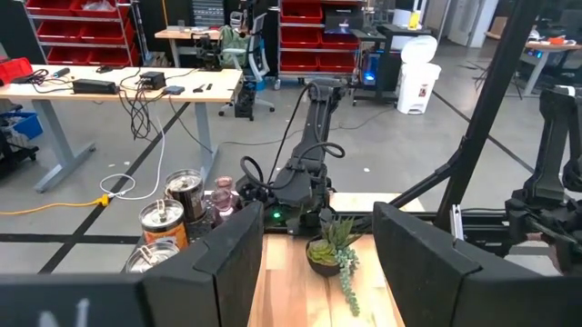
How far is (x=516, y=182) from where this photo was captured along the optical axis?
2.597 metres

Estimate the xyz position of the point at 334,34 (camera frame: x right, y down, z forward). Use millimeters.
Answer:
(589, -1911, 4240)

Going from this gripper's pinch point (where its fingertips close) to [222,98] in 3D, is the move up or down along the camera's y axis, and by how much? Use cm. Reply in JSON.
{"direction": "up", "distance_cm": 45.5}

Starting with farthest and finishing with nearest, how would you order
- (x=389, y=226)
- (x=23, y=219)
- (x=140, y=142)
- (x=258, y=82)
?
1. (x=258, y=82)
2. (x=140, y=142)
3. (x=23, y=219)
4. (x=389, y=226)

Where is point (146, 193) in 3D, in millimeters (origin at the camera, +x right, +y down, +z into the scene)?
(-1147, 211, 2293)

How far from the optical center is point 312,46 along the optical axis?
4209 millimetres

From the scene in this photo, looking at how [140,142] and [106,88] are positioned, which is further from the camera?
[140,142]

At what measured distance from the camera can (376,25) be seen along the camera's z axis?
393.8 centimetres

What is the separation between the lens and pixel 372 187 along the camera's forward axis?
8.116 ft

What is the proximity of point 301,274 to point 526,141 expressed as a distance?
12.130ft

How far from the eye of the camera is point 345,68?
437.8cm

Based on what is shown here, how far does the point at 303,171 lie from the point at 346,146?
2.606m

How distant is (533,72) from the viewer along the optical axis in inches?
178.65

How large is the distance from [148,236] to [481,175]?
2.926 m

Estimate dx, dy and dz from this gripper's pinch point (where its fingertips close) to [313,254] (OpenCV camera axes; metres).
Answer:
(0.034, 0.180, 0.552)

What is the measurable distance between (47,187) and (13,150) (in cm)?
57.2

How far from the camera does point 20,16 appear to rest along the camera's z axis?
392.6cm

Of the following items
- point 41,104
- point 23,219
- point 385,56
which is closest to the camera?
point 23,219

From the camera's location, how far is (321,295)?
0.645 meters

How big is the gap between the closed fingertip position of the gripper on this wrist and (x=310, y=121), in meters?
0.545

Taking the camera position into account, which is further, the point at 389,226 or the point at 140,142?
the point at 140,142

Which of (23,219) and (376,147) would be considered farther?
(376,147)

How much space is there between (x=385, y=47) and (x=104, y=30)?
12.792ft

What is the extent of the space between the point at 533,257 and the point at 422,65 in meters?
2.558

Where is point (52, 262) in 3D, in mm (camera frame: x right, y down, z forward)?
(-1417, 564, 1710)

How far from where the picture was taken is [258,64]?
341.4 cm

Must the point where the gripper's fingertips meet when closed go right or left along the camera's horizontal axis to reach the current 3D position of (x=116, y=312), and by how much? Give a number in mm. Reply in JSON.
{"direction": "left", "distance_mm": 32}
